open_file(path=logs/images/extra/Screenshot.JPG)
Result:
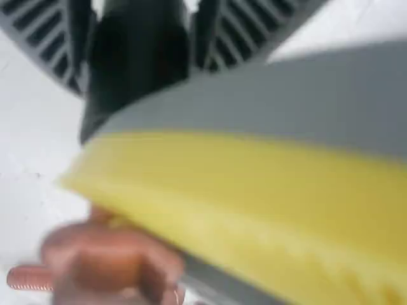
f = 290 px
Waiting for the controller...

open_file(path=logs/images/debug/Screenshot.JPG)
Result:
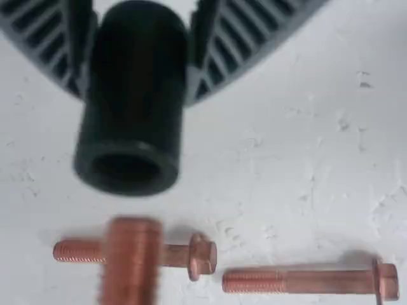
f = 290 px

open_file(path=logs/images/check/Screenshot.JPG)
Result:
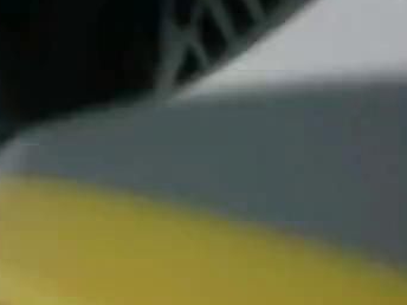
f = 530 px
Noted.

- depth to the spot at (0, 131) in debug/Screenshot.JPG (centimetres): 25.0
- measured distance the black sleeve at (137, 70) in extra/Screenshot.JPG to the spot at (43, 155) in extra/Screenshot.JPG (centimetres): 16.6
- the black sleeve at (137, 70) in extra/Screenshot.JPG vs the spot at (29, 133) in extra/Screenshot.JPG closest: black sleeve at (137, 70) in extra/Screenshot.JPG
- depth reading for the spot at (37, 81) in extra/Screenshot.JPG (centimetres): 26.1
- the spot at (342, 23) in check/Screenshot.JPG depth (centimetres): 34.8
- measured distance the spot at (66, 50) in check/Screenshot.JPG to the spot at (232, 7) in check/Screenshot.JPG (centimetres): 2.4
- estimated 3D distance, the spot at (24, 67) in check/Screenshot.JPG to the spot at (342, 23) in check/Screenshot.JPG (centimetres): 30.4
